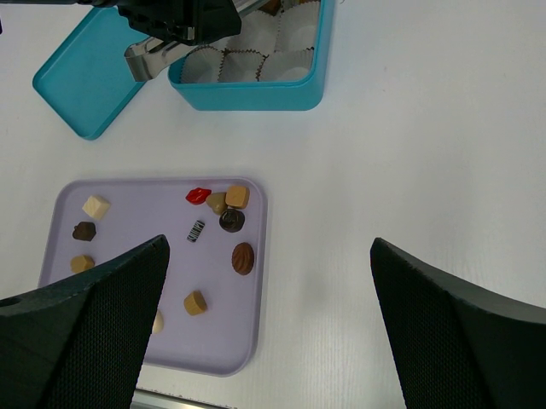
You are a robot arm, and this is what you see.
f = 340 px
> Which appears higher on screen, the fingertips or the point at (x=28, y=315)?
The fingertips
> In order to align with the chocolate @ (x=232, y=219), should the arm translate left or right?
left
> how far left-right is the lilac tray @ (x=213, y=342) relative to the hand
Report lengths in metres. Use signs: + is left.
0.064
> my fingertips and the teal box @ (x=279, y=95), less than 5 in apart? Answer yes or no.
No
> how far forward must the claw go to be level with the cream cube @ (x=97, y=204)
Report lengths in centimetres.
19.6
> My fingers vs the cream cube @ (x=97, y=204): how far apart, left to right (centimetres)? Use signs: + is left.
23.1
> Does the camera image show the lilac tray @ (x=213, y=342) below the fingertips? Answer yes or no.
Yes
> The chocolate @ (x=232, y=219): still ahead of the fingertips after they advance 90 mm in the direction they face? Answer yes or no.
Yes
